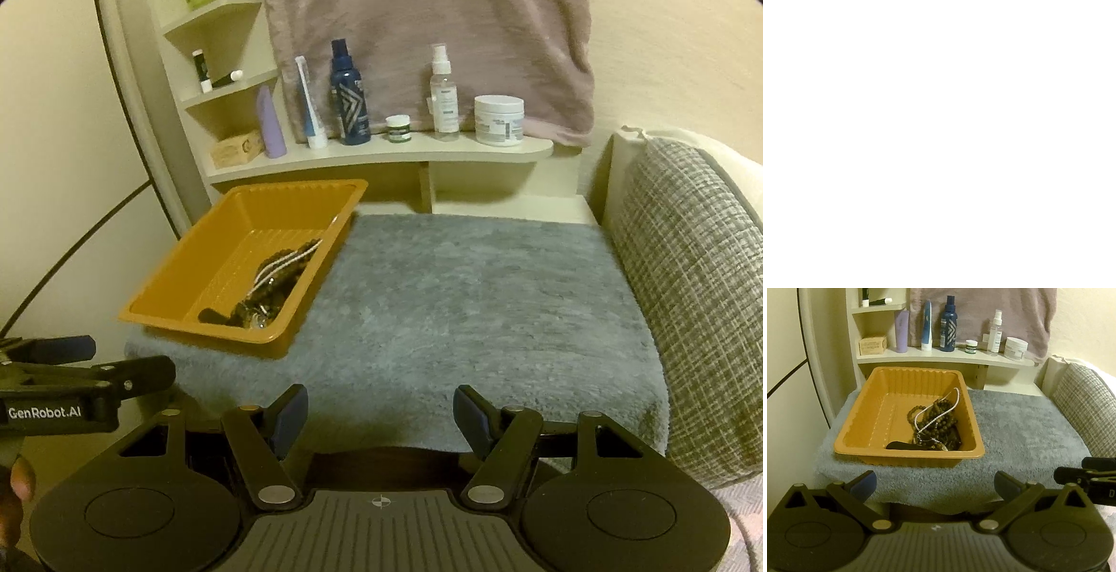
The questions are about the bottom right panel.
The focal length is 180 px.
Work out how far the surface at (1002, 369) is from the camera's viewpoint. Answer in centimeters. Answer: Around 55.7 centimeters.
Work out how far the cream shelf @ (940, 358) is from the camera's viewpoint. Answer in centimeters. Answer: Around 42.5 centimeters.
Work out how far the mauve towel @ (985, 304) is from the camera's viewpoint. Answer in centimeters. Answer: Around 40.1 centimeters.
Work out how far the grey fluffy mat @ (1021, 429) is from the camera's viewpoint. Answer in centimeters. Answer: Around 39.1 centimeters.
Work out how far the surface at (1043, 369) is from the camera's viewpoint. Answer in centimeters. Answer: Around 58.9 centimeters.
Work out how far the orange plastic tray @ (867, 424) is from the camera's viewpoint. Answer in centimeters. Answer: Around 32.6 centimeters.
